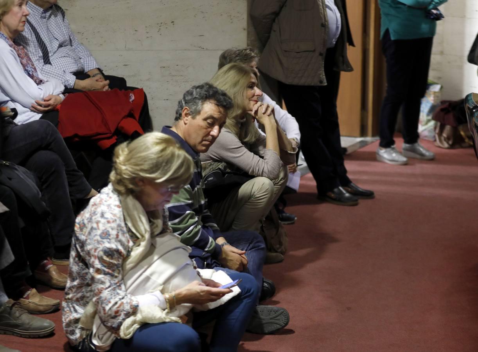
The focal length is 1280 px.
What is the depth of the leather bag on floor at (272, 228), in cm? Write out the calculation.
Opposite edges: (269, 212), (284, 254)
True size parallel to the image plane ~ 22.8 cm
Size in pixels = sqrt((284 - 269)**2 + (254 - 212)**2) = 45 px
Depth = focal length * true size / size in pixels = 1280 * 22.8 / 45 = 648.5 cm
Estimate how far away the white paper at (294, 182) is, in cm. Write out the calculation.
Opposite edges: (298, 170), (294, 190)
True size parallel to the image plane ~ 11.3 cm
Size in pixels = sqrt((298 - 294)**2 + (190 - 170)**2) = 20 px
Depth = focal length * true size / size in pixels = 1280 * 11.3 / 20 = 723.2 cm
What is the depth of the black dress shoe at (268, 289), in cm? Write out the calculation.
Opposite edges: (265, 278), (262, 301)
True size parallel to the image plane ~ 10.1 cm
Size in pixels = sqrt((265 - 262)**2 + (301 - 278)**2) = 23 px
Depth = focal length * true size / size in pixels = 1280 * 10.1 / 23 = 562.1 cm
